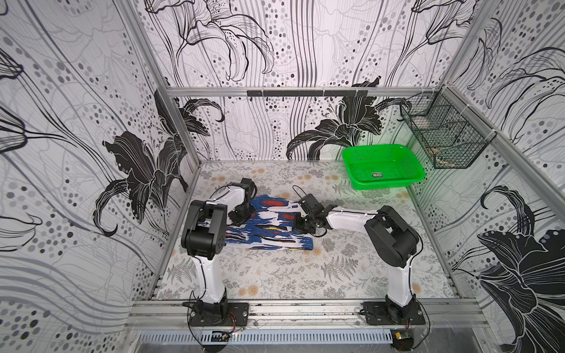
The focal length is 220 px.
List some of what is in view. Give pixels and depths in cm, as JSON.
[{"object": "green plastic basket", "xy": [367, 169], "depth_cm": 118.5}]
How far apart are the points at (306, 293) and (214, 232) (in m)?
0.47
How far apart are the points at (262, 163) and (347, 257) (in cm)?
66.7
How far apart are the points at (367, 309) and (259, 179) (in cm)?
75.3
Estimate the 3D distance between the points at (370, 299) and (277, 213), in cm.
49.3
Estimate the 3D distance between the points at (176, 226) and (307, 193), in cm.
65.6
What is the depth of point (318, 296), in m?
0.79
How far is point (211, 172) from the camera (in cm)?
119.3
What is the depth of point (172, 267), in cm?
86.5
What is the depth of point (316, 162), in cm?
124.5
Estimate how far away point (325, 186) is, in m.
1.13
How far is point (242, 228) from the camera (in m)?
0.95
